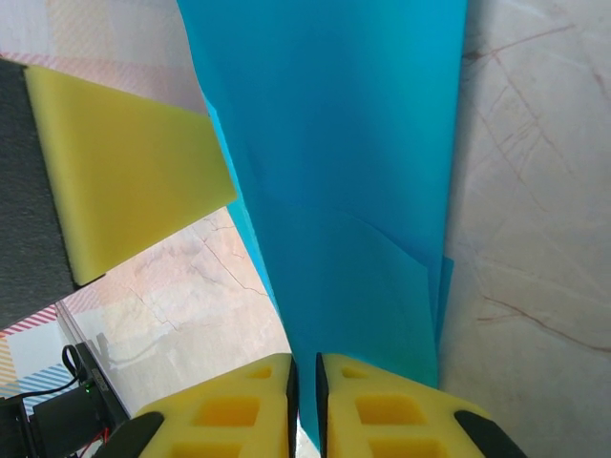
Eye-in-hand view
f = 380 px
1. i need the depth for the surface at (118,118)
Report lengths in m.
0.063 meters
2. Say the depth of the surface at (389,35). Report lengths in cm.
6.9 centimeters
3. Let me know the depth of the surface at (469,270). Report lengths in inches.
2.9 inches
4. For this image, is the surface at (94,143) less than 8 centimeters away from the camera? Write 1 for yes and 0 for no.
1
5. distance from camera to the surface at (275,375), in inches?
3.0 inches
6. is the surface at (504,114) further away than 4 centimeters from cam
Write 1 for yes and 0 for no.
1
